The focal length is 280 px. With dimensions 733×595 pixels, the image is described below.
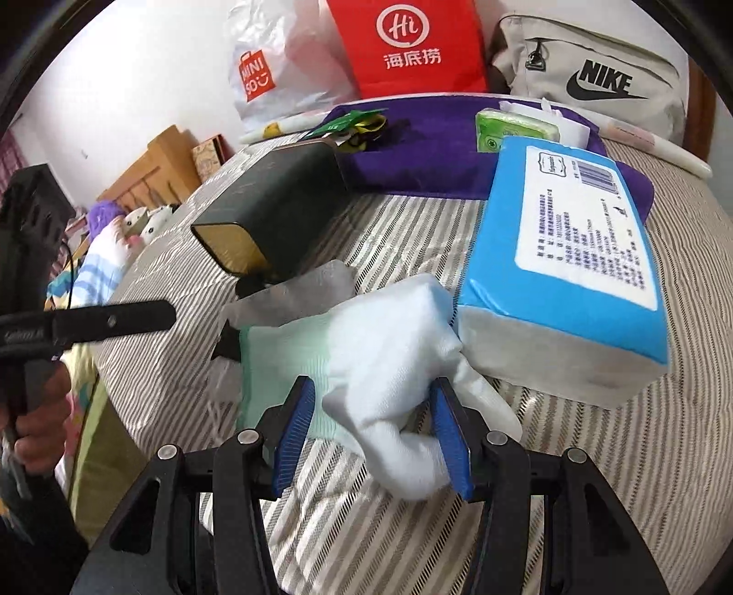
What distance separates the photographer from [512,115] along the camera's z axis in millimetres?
172

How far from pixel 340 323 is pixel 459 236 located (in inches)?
4.20

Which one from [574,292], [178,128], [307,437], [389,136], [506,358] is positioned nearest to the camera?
[574,292]

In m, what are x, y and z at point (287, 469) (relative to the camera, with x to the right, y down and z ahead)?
(-0.026, 0.048, 0.074)

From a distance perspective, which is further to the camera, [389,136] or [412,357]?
[389,136]

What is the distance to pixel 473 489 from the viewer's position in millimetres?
62

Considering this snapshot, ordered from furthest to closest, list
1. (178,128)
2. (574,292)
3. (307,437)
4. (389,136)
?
(178,128)
(389,136)
(307,437)
(574,292)

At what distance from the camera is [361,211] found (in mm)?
233

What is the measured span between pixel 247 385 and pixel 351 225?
146mm

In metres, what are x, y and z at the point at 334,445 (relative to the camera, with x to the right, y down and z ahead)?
(-0.019, 0.067, 0.130)

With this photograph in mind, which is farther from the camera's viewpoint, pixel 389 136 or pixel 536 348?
pixel 389 136

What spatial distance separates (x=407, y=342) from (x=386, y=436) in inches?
1.53

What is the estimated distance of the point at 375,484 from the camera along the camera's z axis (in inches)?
4.51

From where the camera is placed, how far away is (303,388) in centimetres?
10.6

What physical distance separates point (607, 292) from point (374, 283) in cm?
13.5

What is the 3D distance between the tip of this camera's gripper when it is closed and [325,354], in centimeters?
3.3

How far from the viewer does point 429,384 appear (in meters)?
0.114

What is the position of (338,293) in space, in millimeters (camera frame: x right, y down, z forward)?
(-22, -12, 183)

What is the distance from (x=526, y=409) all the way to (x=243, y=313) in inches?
7.67

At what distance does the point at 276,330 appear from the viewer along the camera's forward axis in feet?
0.537

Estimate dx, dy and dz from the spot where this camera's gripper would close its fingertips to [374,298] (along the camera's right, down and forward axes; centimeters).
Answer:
(0.0, -4.3, 1.1)

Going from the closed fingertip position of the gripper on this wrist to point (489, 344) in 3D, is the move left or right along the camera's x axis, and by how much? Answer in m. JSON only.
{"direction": "right", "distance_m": 0.043}

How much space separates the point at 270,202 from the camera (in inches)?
6.62

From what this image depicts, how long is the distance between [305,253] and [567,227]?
0.583ft

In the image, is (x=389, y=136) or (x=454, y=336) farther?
(x=389, y=136)

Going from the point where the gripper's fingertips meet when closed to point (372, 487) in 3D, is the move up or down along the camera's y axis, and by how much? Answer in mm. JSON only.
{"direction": "down", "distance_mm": 46}

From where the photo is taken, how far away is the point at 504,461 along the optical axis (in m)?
0.064
